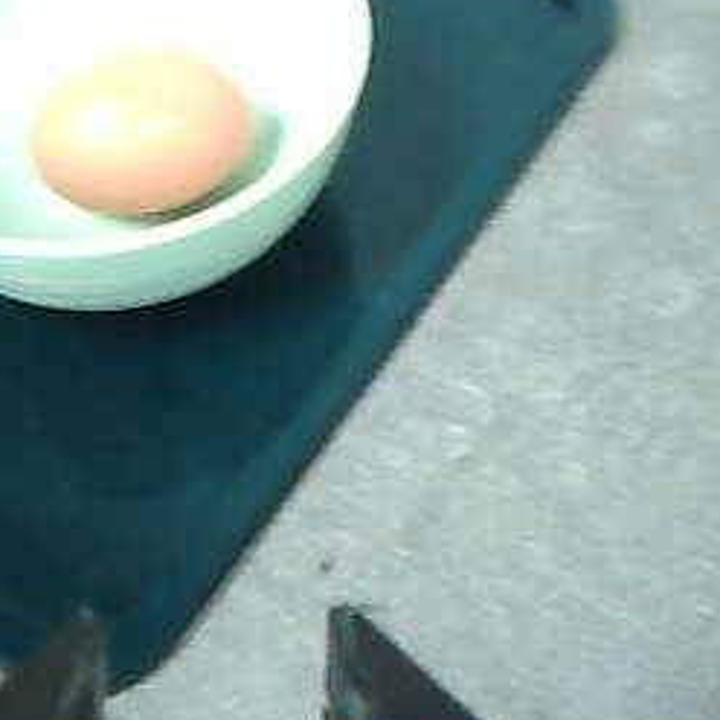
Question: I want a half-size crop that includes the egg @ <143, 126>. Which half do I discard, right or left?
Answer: right

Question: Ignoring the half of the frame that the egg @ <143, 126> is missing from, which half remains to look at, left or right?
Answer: left

